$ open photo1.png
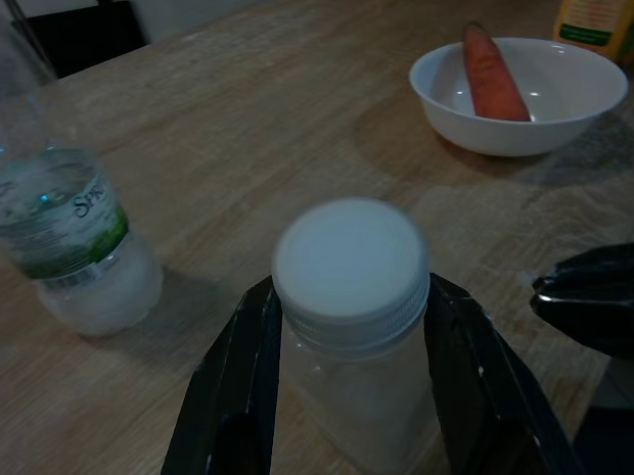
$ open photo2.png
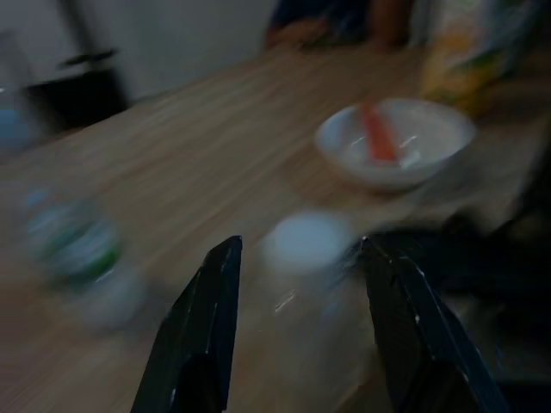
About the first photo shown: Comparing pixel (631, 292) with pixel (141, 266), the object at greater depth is pixel (141, 266).
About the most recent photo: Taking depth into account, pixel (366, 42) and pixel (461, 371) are 99.7 cm apart.
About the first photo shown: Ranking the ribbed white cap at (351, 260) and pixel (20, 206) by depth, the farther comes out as pixel (20, 206).
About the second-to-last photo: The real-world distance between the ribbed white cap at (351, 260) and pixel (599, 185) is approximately 29.6 cm.
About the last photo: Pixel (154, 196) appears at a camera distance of 44.2 cm.
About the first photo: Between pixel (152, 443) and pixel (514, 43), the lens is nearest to pixel (152, 443).
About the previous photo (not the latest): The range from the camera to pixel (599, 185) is 29.8 cm.
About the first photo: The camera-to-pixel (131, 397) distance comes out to 21.8 cm.
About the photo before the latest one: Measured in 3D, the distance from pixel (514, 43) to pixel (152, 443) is 43.0 cm.
